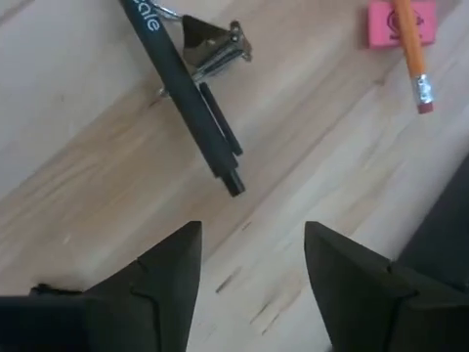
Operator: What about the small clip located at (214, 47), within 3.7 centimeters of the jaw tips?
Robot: nope
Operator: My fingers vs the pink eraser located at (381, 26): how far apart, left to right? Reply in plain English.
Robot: Relative to the jaws, the side-to-side position of the pink eraser located at (381, 26) is 6.8 centimeters right.
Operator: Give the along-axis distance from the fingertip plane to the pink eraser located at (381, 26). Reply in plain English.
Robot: Along where the gripper points, the separation between its tips and the pink eraser located at (381, 26) is 7.8 centimeters.
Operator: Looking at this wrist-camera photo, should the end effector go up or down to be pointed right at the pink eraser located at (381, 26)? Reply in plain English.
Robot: Seen from the hand camera, aiming at the pink eraser located at (381, 26) calls for a shift up.
